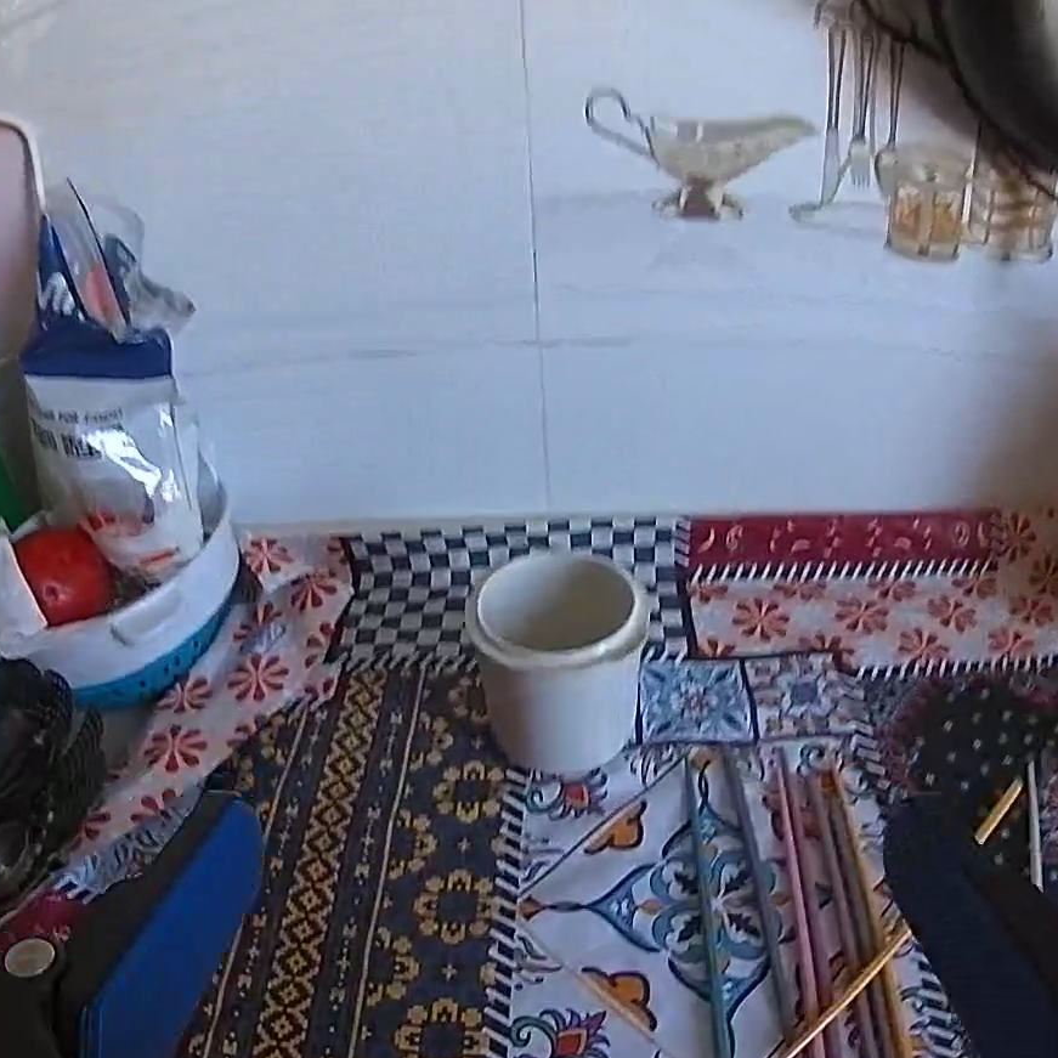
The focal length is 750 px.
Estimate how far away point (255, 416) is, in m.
0.50
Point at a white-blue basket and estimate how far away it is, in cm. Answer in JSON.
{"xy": [148, 633], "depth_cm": 38.6}
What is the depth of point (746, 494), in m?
0.54
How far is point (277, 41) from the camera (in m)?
0.33
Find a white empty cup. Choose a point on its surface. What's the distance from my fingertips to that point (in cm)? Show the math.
Where the fingertips would meet: at (571, 781), depth ≈ 13.1 cm
White empty cup: at (561, 657), depth ≈ 36.1 cm
Ahead = object depth - fingertip depth = 36.1 - 13.1 = 23.0 cm
Right of the fingertips ≈ -0.5 cm
Down from the fingertips ≈ 0.0 cm
Straight-line distance = √(ahead² + right² + down²) = √(23.0² + (-0.5)² + 0.0²) = 23.0 cm
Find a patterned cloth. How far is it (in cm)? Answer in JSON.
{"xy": [391, 961], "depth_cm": 31.7}
